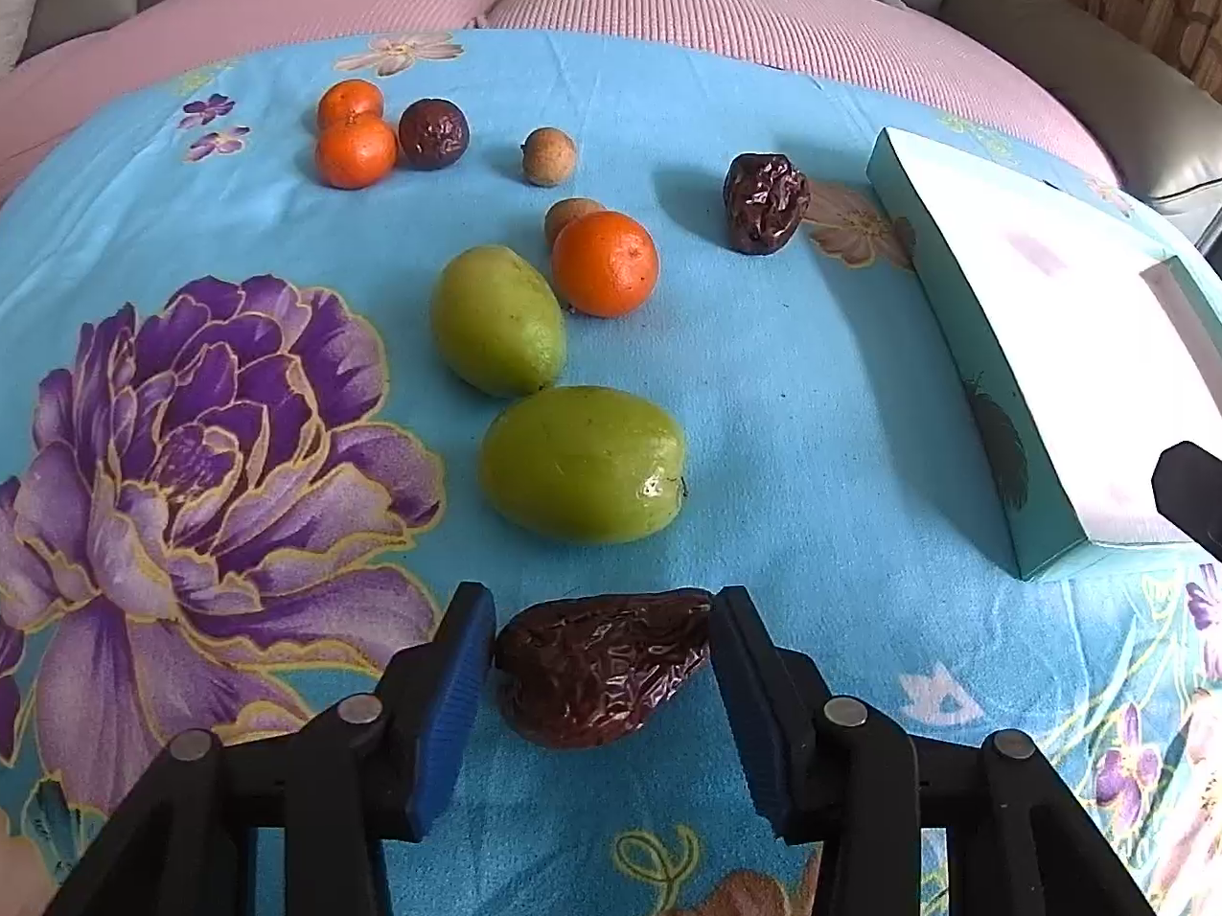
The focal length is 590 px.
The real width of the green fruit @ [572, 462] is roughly 4.8 centimetres.
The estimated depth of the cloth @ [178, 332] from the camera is 17.2 centimetres.
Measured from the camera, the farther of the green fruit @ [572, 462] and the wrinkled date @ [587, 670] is the green fruit.
